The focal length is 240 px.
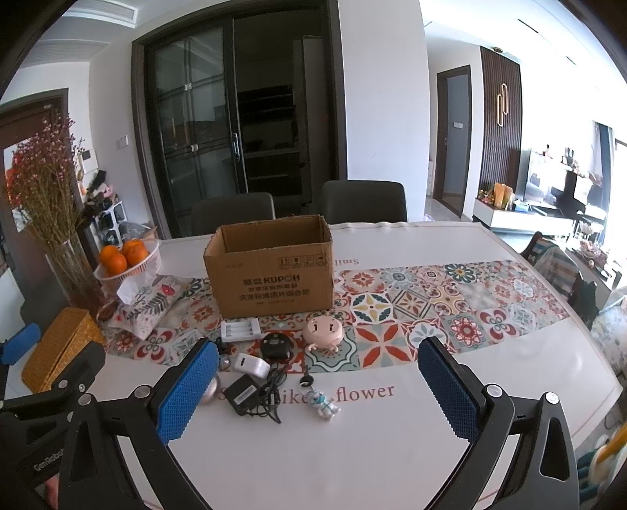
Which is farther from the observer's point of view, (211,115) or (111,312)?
(211,115)

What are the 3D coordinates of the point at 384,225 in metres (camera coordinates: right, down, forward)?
(0.241, -0.160, 0.831)

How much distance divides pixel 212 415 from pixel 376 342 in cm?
30.4

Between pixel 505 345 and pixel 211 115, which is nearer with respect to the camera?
pixel 505 345

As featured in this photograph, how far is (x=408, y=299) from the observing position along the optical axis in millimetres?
496

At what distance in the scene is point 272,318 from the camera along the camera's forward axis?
0.48 meters

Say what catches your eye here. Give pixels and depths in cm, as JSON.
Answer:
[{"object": "white table", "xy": [352, 450], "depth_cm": 25.1}, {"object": "pink round toy", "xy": [324, 333], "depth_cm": 38.9}, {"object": "small bear keychain", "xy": [323, 404], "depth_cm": 29.8}]

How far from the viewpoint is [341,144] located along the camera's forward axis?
1412 millimetres

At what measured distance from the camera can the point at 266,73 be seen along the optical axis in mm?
1294

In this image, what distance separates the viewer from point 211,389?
31.3cm

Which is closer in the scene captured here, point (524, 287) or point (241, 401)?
point (241, 401)

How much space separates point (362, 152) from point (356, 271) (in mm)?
1168

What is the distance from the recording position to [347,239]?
746 millimetres

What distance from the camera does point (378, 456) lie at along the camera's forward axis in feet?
0.79

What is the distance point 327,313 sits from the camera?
47.9 centimetres

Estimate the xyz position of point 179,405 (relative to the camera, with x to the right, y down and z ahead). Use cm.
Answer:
(-5.1, 5.0, 6.9)

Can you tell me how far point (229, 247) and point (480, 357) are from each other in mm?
574

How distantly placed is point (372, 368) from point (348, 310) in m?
0.14
